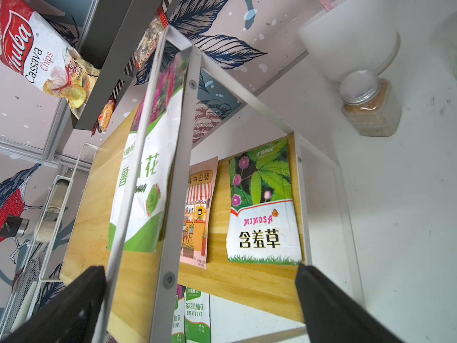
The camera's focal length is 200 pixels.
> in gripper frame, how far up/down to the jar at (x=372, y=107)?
2.6 centimeters up
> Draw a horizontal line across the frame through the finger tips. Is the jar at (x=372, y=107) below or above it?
Above
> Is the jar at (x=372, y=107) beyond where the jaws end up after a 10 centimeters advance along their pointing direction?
Yes
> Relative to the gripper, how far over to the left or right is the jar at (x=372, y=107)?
22.9 centimeters to the right
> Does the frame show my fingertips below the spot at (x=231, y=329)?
No
